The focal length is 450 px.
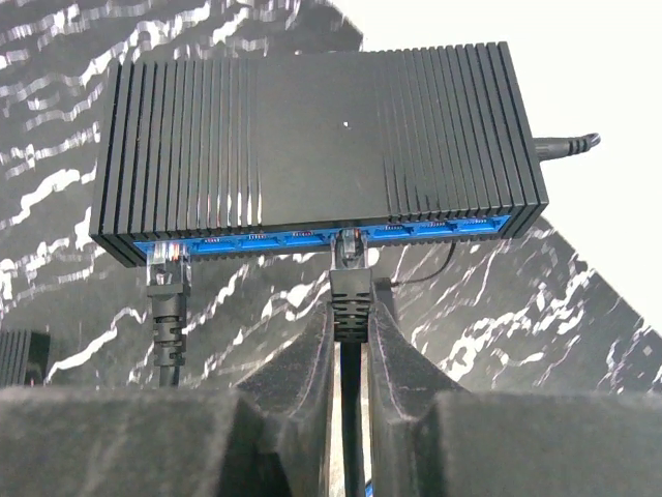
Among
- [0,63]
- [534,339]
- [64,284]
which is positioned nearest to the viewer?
[64,284]

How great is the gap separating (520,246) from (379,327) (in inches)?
14.91

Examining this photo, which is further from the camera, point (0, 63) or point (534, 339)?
point (0, 63)

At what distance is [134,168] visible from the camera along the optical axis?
5.08 inches

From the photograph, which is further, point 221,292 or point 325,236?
point 221,292

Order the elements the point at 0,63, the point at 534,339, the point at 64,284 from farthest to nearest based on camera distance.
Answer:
the point at 0,63 → the point at 534,339 → the point at 64,284

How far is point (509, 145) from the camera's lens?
12.9 centimetres

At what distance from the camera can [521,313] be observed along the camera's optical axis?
424 millimetres

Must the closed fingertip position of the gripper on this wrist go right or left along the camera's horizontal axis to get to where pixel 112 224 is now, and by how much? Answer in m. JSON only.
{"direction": "left", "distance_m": 0.060}

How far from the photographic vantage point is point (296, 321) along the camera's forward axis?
398 millimetres

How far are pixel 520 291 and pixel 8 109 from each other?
514mm

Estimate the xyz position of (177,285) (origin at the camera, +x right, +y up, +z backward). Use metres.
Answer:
(-0.045, -0.011, -0.136)

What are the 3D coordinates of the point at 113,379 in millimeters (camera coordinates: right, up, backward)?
(-174, -105, -366)

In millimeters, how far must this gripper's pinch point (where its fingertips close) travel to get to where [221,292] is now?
268

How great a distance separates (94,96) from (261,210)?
0.405m

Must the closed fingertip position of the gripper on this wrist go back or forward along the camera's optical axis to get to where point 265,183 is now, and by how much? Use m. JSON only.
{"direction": "back", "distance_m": 0.022}

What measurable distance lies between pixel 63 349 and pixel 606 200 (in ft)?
1.625

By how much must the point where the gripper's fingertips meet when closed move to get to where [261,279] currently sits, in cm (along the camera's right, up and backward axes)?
(-6.3, -0.8, -25.7)

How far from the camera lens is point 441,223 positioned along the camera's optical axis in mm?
140

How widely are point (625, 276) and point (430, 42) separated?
1.046 ft

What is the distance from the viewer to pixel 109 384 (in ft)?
1.196

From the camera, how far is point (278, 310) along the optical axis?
0.400m

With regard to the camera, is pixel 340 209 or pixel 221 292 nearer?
pixel 340 209

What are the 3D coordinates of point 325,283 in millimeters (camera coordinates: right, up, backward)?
(-4, -32, -412)

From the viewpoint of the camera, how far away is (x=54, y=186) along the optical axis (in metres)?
0.412

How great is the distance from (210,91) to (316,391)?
0.097 meters

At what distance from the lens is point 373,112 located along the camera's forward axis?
0.133 metres
